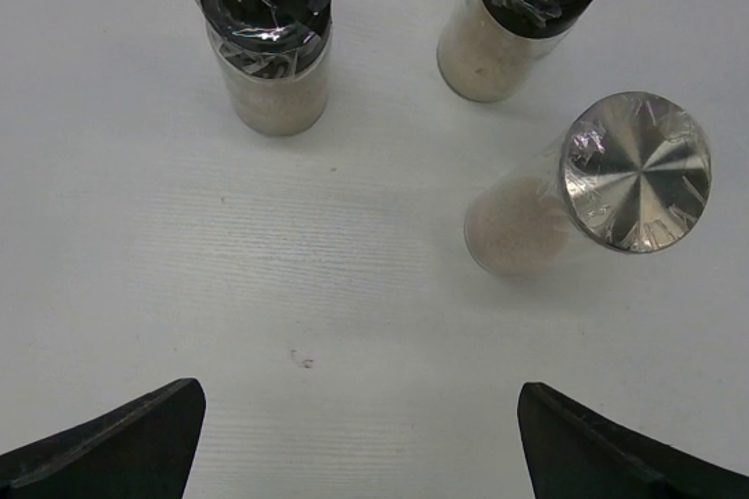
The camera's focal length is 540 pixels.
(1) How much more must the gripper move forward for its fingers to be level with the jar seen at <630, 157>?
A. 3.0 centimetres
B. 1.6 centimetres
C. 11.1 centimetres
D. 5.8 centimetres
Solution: C. 11.1 centimetres
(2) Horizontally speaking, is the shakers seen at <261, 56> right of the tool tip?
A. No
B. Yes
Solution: A. No
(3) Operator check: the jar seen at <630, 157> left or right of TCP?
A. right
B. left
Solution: A. right
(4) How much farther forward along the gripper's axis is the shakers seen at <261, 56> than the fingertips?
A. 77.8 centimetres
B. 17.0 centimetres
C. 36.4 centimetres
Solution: B. 17.0 centimetres
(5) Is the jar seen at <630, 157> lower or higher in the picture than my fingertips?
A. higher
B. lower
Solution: A. higher
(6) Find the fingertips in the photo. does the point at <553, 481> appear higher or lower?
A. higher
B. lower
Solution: B. lower
